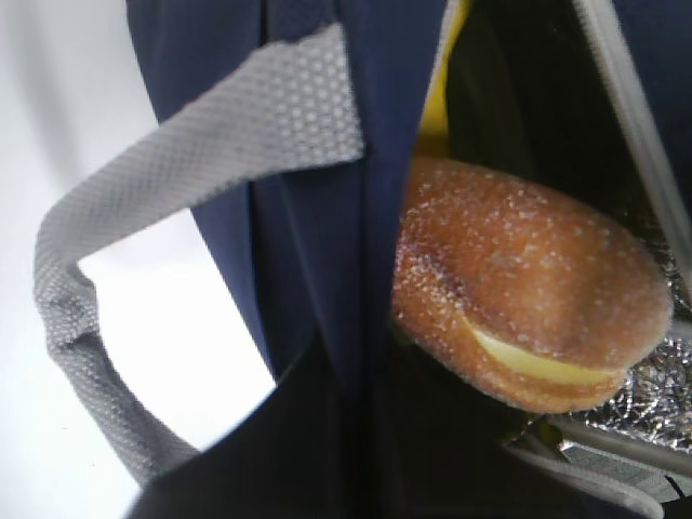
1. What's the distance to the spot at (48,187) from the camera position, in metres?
About 0.27 m
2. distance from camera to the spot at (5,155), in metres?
About 0.26 m
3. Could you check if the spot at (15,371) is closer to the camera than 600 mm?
Yes
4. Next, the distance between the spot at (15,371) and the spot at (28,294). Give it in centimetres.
About 4 cm
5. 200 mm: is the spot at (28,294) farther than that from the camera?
Yes
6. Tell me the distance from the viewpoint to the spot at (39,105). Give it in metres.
About 0.26 m
